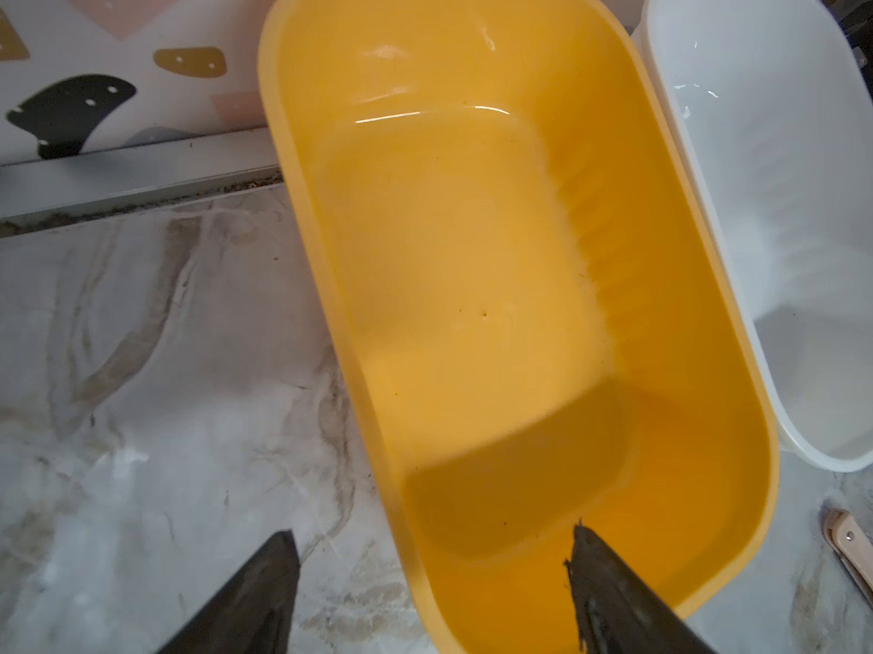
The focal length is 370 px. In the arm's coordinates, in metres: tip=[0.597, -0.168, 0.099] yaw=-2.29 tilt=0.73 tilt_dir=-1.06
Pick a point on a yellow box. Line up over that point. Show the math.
Yellow box: pixel (483, 255)
Where the gripper would land: (422, 535)
Gap right in the picture ≈ 0.048 m
Gap up in the picture ≈ 0.111 m
Picture right, in the arm's axes = (cos(yaw), sin(yaw)) = (cos(-2.29), sin(-2.29)) = (-0.659, -0.752)
Picture up, in the arm's axes = (-sin(yaw), cos(yaw)) = (0.752, -0.659)
Move = gap right × picture right + gap up × picture up = 0.048 × (-0.659, -0.752) + 0.111 × (0.752, -0.659) = (0.052, -0.109) m
Goal = tip + move = (0.597, -0.168) + (0.052, -0.109) = (0.649, -0.277) m
Distance to move = √(0.052² + (-0.109)²) = 0.121 m
Lined up before moving (within 0.02 m)? 0.121 ≥ 0.02, so no
